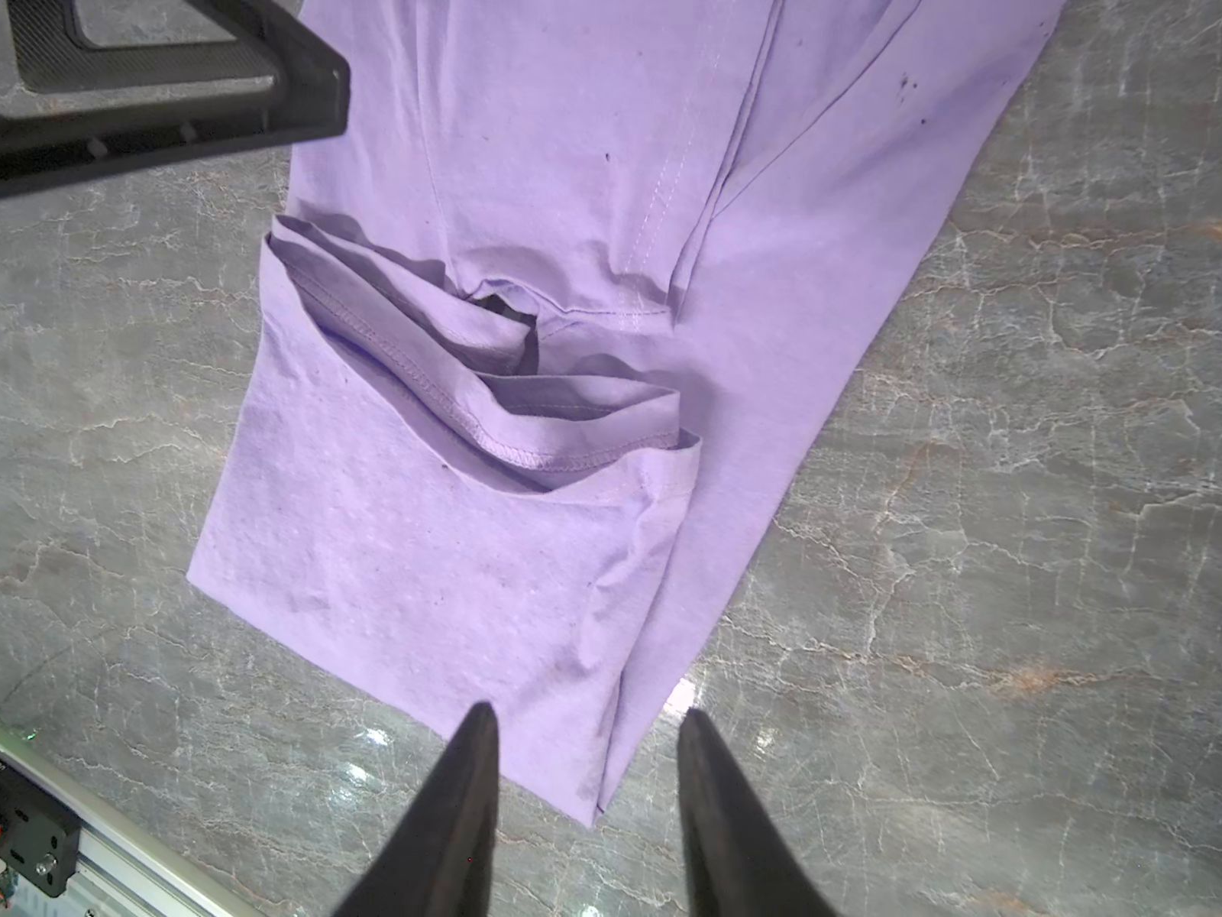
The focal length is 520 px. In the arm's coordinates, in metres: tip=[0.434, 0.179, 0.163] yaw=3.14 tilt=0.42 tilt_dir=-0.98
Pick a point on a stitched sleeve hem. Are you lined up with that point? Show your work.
Stitched sleeve hem: pixel (512, 429)
Spot straight below the gripper: (661, 530)
Offset right in the image ≈ -0.067 m
Offset up in the image ≈ 0.041 m
Image right, in the arm's axes = (cos(yaw), sin(yaw)) = (cos(3.14), sin(3.14)) = (-1.000, 0.002)
Image up, in the arm's axes = (-sin(yaw), cos(yaw)) = (-0.002, -1.000)
Move = offset right × image right + offset up × image up = -0.067 × (-1.000, 0.002) + 0.041 × (-0.002, -1.000) = (0.067, -0.041) m
New position = tip + move = (0.434, 0.179) + (0.067, -0.041) = (0.501, 0.138) m
Distance to move = √(0.067² + (-0.041)²) = 0.079 m
Lined up (within 0.02 m)? 0.079 ≥ 0.02, so no
